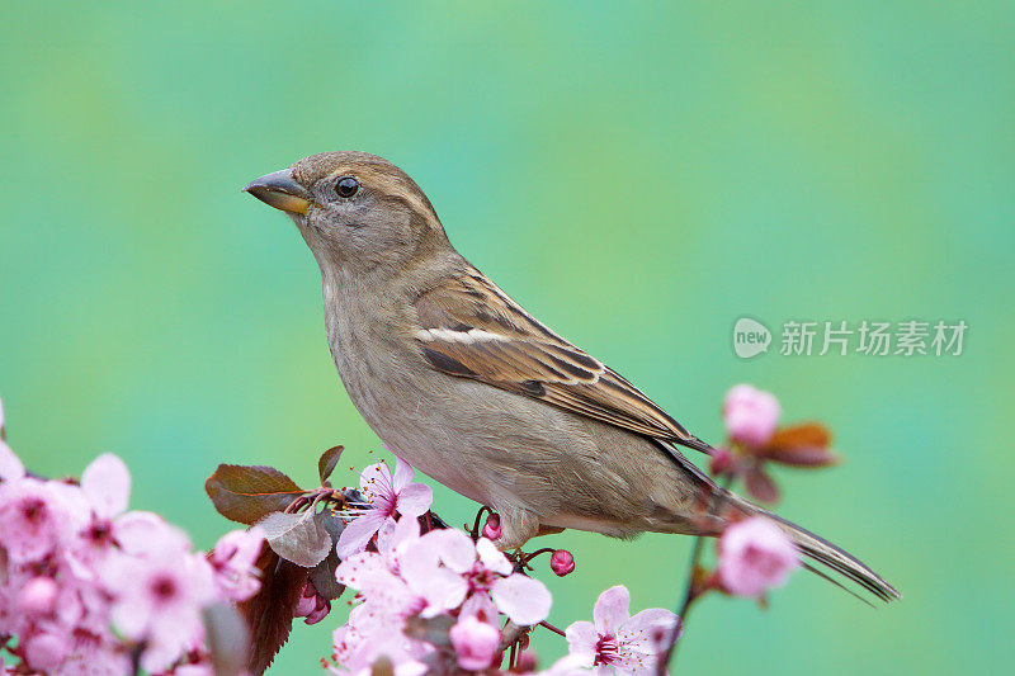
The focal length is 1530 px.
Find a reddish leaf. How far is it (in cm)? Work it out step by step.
Location: (250, 492)
Edges: (204, 490), (302, 492)
Size in the image = sqrt((302 - 204)**2 + (492 - 490)**2) = 98 px
True size ~ 1.9 cm
Depth = focal length * true size / size in the image = 1530 * 1.9 / 98 = 29.7 cm
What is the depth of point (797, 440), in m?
0.21
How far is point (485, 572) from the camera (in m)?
0.26
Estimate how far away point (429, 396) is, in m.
0.37
